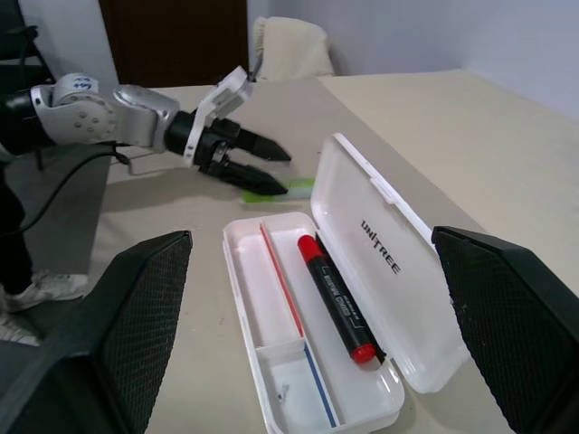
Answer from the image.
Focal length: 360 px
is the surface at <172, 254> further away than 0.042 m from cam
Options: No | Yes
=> Yes
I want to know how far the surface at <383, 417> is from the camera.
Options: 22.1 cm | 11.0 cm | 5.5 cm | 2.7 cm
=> 22.1 cm
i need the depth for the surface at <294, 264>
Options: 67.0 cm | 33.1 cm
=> 33.1 cm
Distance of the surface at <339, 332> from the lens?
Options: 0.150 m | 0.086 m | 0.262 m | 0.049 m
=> 0.262 m
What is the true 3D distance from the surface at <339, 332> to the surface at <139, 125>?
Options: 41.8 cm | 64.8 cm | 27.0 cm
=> 27.0 cm
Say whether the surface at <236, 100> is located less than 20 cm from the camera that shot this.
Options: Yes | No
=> No
